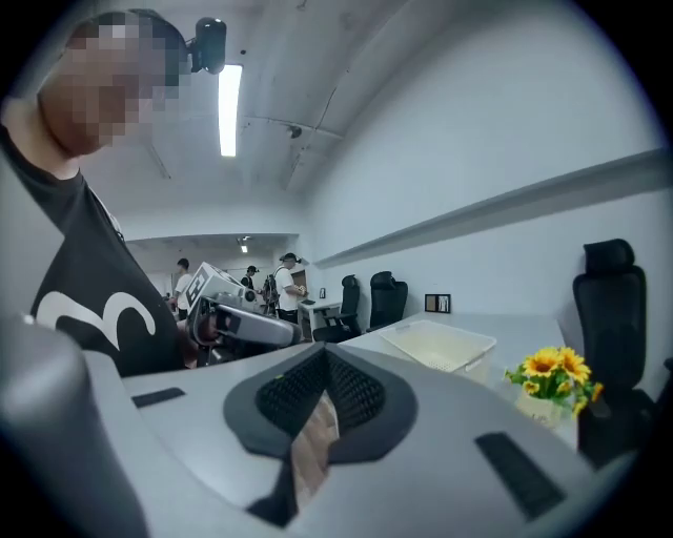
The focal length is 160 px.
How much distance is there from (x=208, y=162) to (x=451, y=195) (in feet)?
10.379

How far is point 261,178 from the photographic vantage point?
2533 mm

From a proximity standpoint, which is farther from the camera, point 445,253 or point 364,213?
point 364,213

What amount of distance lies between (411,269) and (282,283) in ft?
5.218

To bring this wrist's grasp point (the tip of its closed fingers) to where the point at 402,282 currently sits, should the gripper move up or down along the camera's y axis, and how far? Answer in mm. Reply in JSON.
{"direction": "down", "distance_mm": 70}

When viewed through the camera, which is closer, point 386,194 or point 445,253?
point 445,253

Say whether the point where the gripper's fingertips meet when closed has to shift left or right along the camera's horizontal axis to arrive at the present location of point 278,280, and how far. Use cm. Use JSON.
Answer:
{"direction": "left", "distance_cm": 72.1}

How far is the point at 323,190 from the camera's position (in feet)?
7.482

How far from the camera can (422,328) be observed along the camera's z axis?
585 mm

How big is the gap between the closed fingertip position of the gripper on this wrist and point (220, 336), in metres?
0.121

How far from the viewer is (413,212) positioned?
41.86 inches

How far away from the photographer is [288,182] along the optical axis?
8.462 ft

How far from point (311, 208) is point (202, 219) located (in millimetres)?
1883

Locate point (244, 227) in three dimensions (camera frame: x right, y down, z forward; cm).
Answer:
(-147.7, -68.1, 247.7)

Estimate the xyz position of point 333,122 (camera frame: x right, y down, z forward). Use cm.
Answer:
(3.4, -169.6, 147.2)

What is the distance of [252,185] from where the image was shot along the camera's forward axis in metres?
2.514

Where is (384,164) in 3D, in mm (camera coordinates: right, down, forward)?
(477, -921, 1235)

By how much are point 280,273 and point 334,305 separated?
0.882 m

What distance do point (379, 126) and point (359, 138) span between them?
30.8cm

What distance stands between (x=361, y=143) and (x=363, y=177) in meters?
0.399

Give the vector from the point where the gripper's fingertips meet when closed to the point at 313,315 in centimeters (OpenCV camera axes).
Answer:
(-22.3, 59.9, 196.3)

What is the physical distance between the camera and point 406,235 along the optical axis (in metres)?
1.290

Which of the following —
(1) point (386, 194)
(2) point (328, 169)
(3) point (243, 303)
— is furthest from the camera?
(2) point (328, 169)

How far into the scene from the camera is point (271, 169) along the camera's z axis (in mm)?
2360

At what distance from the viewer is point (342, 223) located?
192.3 centimetres

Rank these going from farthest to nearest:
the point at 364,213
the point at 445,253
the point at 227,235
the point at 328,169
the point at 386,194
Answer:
the point at 227,235
the point at 328,169
the point at 364,213
the point at 386,194
the point at 445,253

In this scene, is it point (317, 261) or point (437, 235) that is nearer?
point (437, 235)
